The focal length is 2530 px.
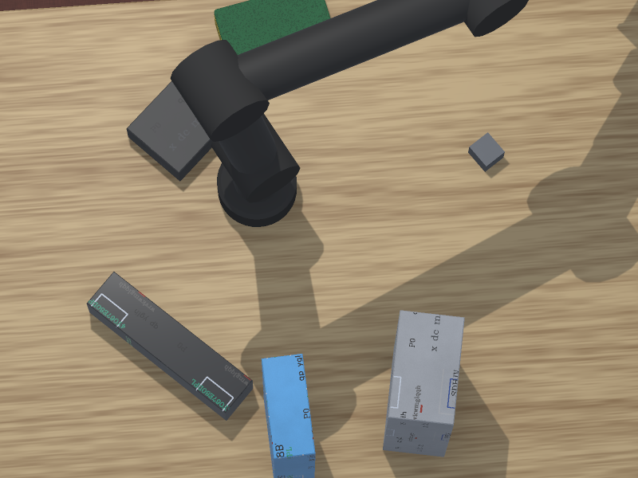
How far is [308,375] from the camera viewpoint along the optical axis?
2419 mm

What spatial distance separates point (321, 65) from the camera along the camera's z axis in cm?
213.3

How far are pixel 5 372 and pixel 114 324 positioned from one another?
11.8 centimetres

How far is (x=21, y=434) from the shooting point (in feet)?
7.879

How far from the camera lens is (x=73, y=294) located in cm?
243.9

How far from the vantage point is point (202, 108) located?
210.7 cm

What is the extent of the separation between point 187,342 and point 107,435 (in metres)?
0.118

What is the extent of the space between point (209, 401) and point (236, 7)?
396 mm

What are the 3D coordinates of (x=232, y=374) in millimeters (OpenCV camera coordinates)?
(-82, 127, 2381)

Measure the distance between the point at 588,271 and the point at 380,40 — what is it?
420 millimetres

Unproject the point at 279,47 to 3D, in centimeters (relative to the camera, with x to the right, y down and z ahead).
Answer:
(-3.3, -16.2, 212.7)

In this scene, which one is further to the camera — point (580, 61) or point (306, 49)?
point (580, 61)

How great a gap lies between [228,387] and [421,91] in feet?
1.189

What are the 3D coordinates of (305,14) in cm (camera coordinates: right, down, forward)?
(-1.3, -22.1, 248.4)

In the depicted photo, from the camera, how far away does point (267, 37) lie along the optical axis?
2.477 m

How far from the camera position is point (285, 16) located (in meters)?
2.483

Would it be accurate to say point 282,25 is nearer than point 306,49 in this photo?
No

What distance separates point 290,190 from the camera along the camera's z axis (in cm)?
243.2

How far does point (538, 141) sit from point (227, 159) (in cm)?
33.1

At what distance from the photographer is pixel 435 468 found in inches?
94.33

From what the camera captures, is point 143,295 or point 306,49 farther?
point 143,295
